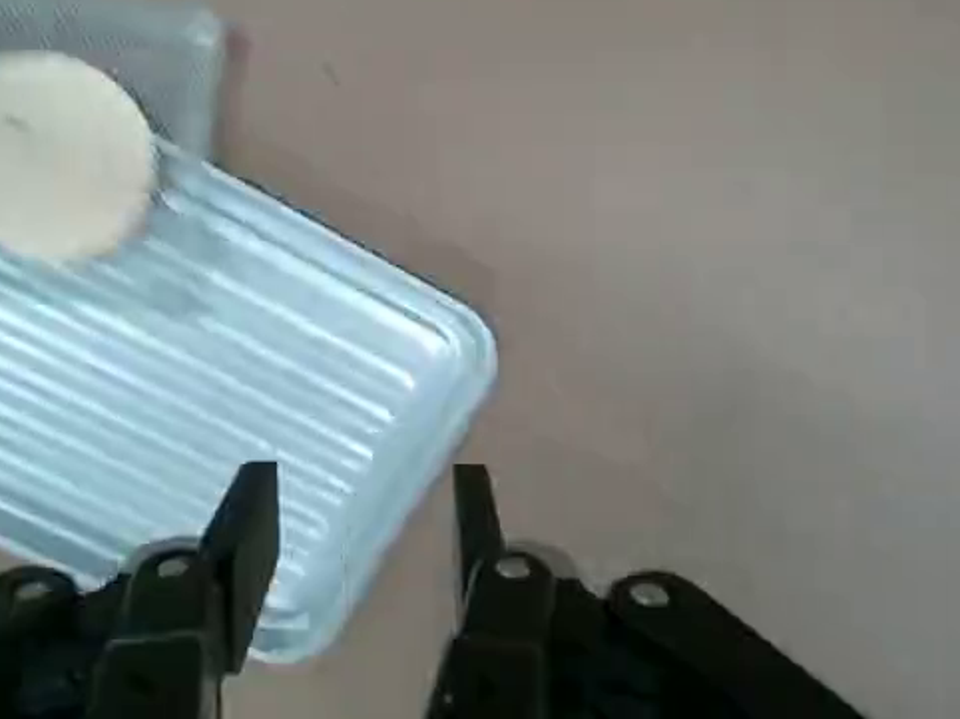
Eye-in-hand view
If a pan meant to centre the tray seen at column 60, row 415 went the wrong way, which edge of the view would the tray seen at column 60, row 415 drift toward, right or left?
left
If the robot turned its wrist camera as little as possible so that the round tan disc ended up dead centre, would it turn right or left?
left
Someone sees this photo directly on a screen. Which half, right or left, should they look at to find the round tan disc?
left
